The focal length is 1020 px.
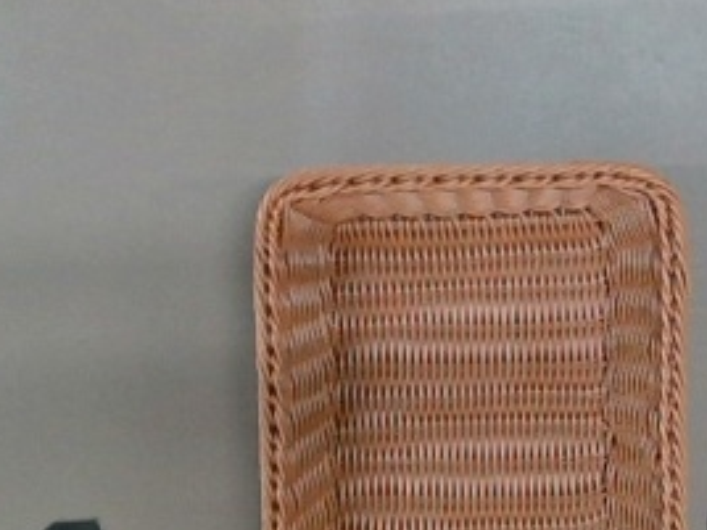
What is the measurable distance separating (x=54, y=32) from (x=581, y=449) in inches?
16.52

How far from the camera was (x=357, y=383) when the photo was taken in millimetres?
654

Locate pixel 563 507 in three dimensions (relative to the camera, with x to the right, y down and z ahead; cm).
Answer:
(13.4, 15.3, 65.1)

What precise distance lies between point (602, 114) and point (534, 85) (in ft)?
0.151

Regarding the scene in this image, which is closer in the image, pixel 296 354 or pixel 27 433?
pixel 296 354

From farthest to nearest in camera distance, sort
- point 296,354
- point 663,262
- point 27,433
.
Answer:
point 27,433, point 296,354, point 663,262

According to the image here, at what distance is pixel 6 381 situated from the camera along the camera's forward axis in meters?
0.682

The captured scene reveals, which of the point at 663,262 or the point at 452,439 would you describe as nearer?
the point at 663,262

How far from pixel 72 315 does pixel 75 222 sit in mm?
58

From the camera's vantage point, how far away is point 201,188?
2.132ft

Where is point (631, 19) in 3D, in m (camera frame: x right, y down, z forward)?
(0.171, -0.151, 0.603)

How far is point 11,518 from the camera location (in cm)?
69.3

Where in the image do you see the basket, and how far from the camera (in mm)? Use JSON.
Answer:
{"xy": [470, 449], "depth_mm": 652}

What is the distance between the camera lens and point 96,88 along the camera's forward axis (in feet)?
2.128

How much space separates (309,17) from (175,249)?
16.7 centimetres

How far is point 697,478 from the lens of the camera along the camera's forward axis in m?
0.639

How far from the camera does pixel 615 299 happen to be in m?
0.624

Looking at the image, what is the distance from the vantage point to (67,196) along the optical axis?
661mm
